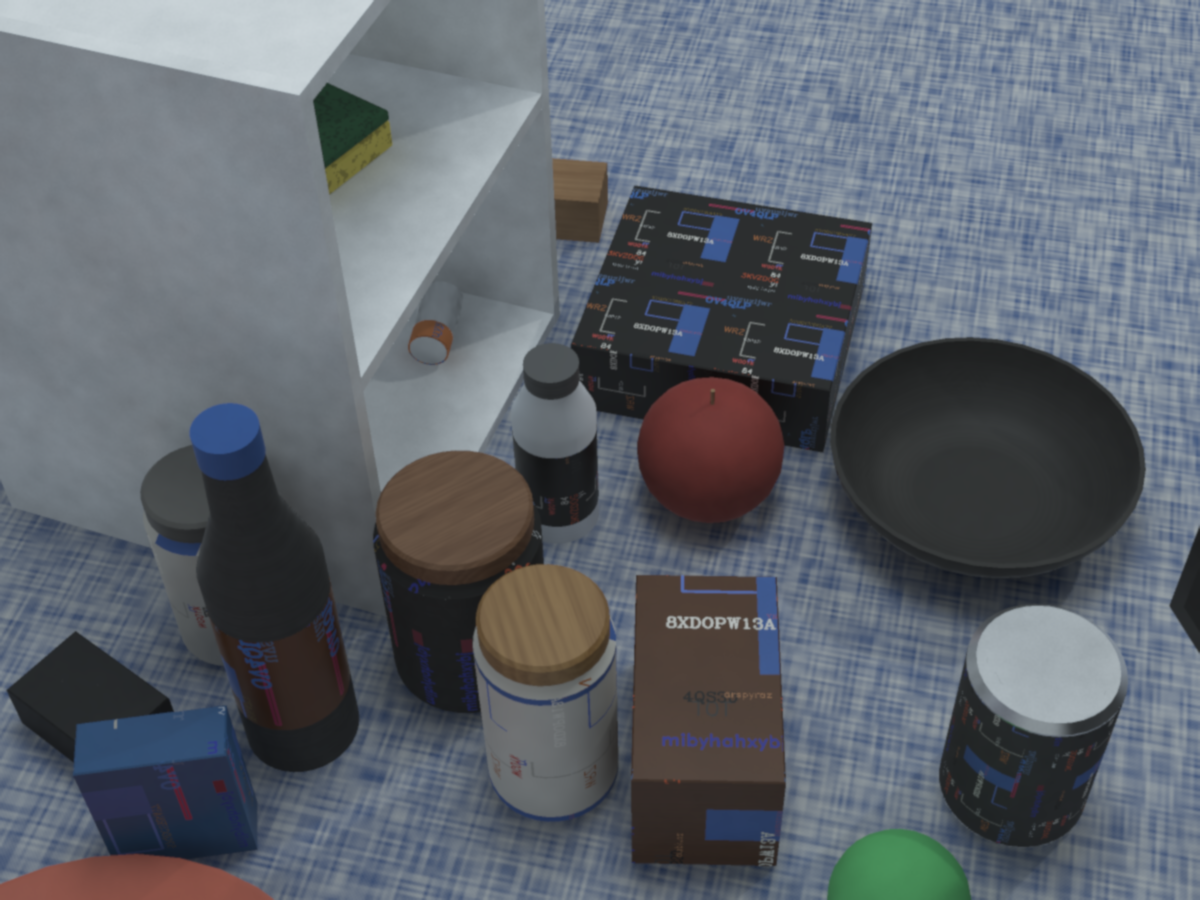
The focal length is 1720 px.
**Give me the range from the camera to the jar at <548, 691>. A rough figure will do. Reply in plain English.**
Depth: 78 cm.

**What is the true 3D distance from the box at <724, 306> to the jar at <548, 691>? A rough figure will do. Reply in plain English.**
I get 34 cm.

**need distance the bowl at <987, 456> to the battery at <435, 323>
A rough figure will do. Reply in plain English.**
Best guess: 35 cm.

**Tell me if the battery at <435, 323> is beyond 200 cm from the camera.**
no

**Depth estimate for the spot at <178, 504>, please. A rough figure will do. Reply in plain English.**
It's about 86 cm away.

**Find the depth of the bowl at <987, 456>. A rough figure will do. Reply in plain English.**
Depth: 103 cm.

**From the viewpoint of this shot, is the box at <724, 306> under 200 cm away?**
yes

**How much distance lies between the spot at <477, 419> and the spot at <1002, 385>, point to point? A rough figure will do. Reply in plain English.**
I get 32 cm.

